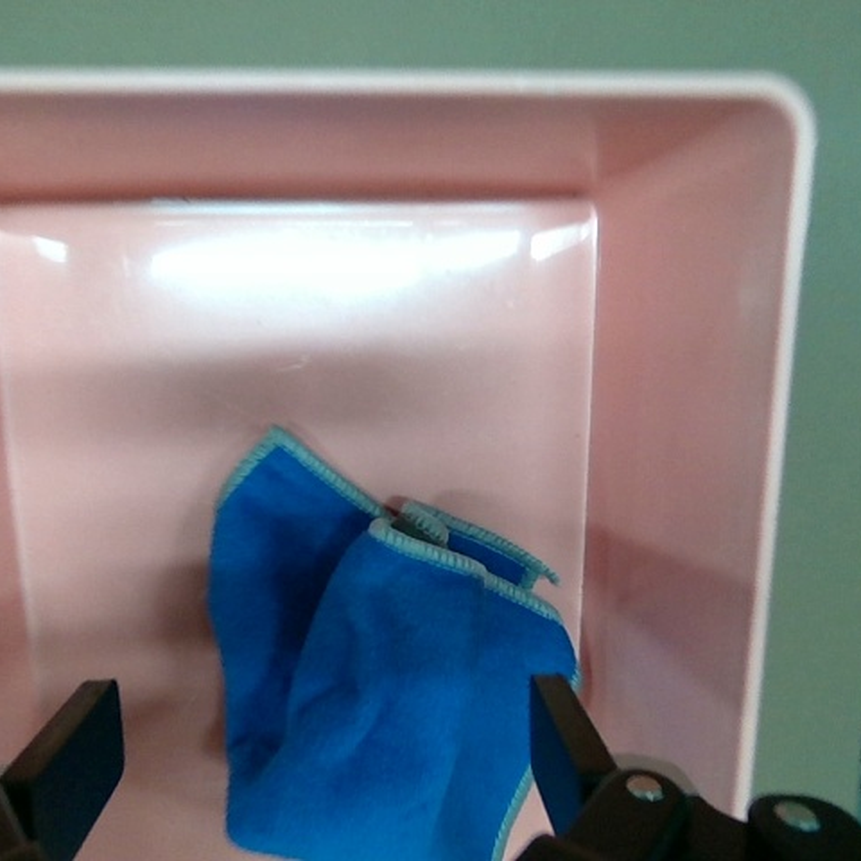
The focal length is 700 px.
How far ahead along the tool axis is the blue cloth near (382,653) from the TCP?

I'd say 66 mm.

The blue cloth near (382,653) - right of the hand or not? (Y/N)

Y.

